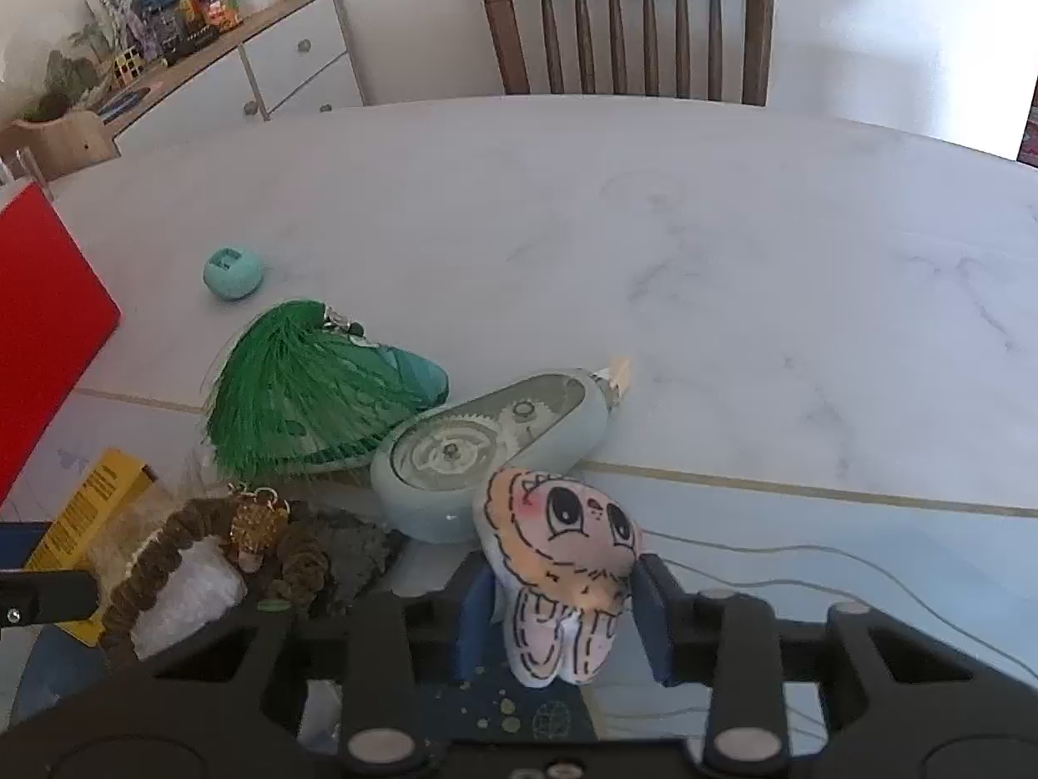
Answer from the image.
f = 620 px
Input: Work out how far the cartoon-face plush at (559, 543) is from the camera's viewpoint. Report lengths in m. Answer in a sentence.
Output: The range from the camera to the cartoon-face plush at (559, 543) is 0.135 metres.
